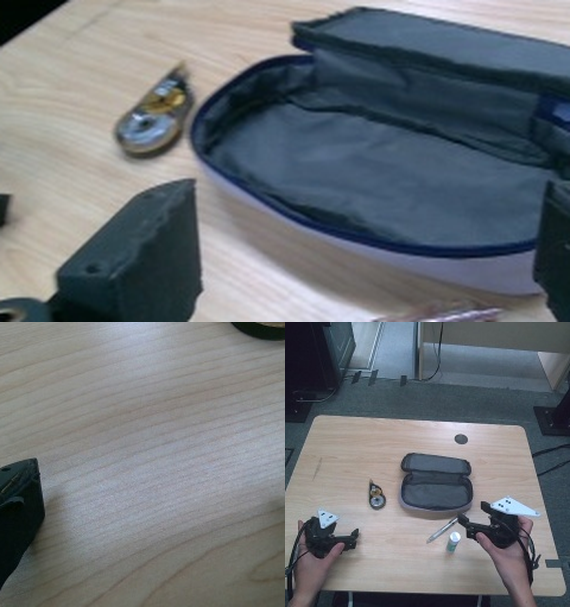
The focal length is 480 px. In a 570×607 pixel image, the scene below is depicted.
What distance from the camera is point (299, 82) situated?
351mm

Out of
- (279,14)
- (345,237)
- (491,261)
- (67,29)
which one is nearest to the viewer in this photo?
(491,261)

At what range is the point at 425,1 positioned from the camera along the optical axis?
416 mm

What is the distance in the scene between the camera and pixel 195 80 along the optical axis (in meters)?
0.420

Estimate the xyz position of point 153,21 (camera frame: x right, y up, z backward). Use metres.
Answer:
(-0.135, 0.146, -0.519)

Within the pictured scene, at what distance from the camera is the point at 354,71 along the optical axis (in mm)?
325

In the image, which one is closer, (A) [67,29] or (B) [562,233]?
(B) [562,233]

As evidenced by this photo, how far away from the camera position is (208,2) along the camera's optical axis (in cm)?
51.5

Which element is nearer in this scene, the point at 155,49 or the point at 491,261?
the point at 491,261

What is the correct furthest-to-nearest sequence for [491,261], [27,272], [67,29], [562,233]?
[67,29]
[27,272]
[491,261]
[562,233]

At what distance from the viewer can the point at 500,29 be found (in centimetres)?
36.2

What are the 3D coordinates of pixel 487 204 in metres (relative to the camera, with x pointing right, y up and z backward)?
(0.109, -0.023, -0.250)

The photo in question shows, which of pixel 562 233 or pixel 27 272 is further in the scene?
pixel 27 272

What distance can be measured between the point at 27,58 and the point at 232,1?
0.223 m

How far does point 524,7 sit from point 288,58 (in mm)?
199

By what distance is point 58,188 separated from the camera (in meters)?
0.366

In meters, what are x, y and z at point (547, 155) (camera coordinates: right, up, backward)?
(0.148, 0.003, -0.260)

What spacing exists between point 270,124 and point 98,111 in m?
0.173

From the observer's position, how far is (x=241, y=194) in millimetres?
269

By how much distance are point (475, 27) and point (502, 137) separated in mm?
108

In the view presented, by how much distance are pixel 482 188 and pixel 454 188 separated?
0.051ft

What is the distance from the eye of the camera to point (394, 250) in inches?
8.34

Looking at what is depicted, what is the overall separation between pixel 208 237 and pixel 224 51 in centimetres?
20.5
